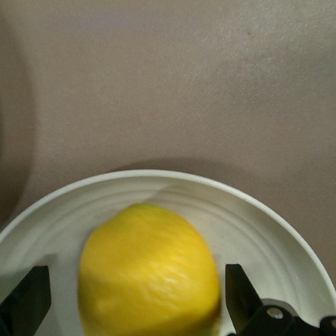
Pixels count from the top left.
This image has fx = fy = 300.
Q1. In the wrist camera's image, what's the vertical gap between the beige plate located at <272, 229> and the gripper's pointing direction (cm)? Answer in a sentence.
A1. The beige plate located at <272, 229> is 2.5 cm up.

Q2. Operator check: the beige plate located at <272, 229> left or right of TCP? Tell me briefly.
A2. Right!

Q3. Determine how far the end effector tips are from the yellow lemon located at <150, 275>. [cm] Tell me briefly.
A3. Around 3.7 cm, I'd say.

